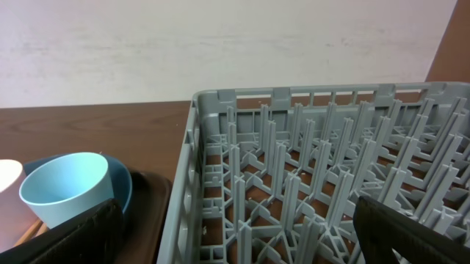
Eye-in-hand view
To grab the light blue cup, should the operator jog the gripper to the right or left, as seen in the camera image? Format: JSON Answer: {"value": "left"}
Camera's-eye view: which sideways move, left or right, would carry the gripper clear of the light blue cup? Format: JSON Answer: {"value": "right"}
